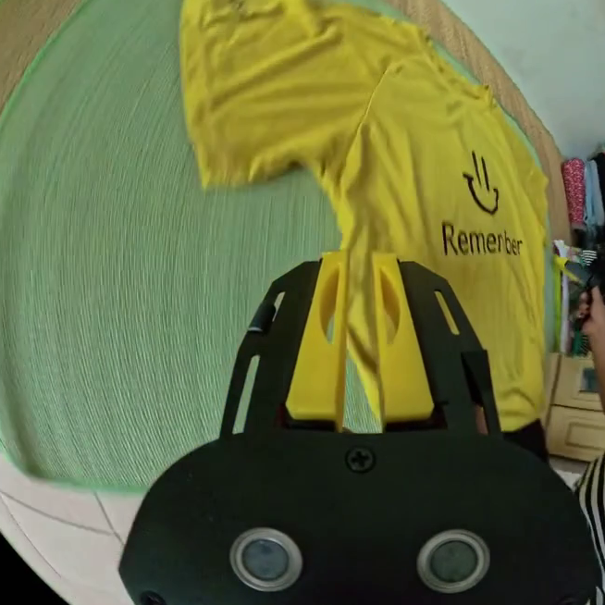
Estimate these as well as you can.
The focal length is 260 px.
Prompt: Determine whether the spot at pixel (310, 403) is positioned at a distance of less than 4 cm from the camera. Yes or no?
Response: No

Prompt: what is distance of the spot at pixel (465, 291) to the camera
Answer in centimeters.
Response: Roughly 25.7 cm

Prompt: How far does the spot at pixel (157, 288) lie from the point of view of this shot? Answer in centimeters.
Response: Roughly 15.3 cm

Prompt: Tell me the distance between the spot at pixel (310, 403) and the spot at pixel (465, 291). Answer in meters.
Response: Roughly 0.266 m

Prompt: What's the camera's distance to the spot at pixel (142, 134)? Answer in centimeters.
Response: Roughly 13.9 cm

